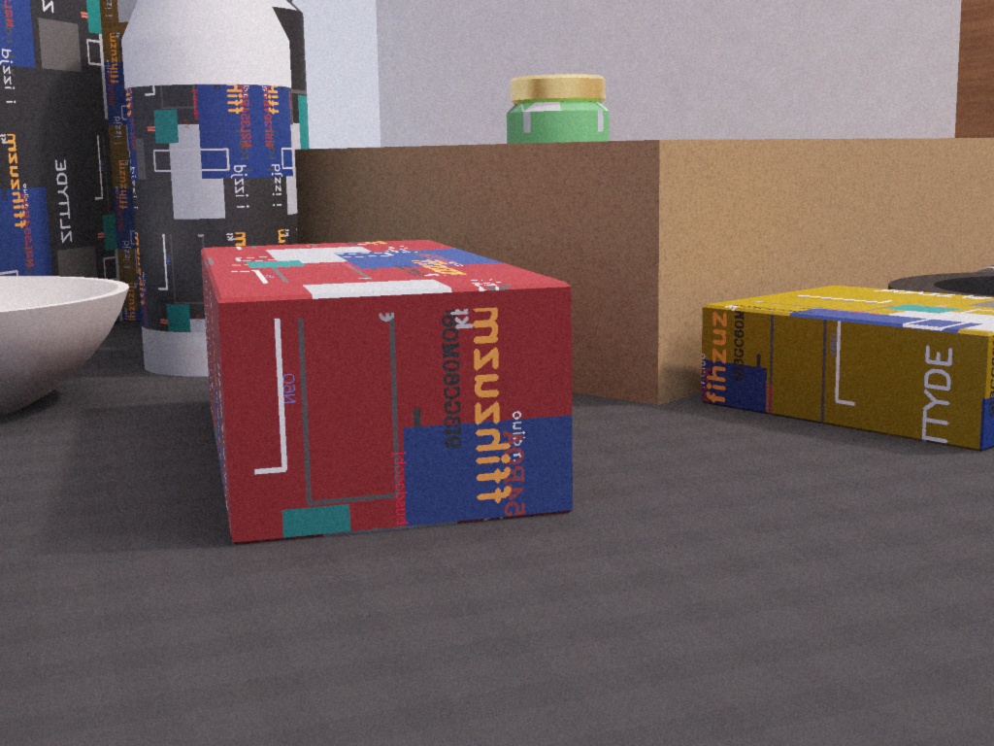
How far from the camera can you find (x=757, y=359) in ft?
1.09

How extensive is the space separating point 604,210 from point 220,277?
13.2 centimetres

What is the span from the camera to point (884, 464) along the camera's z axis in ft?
0.92

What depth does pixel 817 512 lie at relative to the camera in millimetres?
243

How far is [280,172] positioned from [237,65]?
0.124 feet

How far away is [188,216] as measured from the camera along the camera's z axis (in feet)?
1.31

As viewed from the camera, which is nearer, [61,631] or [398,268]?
[61,631]

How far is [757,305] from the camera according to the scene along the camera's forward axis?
0.34 meters

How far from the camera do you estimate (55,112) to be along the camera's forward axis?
0.50m

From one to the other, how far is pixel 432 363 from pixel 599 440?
0.09 metres

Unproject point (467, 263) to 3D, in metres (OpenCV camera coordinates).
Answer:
(-0.007, -0.025, 0.282)

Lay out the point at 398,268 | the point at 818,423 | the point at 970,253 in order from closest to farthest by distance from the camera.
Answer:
1. the point at 398,268
2. the point at 818,423
3. the point at 970,253

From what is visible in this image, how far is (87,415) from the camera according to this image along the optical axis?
34.9 centimetres

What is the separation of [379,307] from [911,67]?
137.04 inches

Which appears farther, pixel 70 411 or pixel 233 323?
pixel 70 411

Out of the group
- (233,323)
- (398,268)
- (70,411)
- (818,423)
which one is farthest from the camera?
(70,411)

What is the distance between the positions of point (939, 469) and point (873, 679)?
0.392ft

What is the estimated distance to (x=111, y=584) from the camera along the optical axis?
8.24 inches

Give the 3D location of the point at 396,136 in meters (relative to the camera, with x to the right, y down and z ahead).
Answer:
(-0.461, -1.083, 5.558)

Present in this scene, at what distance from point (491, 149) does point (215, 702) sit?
246 millimetres

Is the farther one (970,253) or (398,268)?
(970,253)

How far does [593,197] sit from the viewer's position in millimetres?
354

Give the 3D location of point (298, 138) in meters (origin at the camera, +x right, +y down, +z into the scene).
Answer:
(-0.082, -0.096, 0.498)
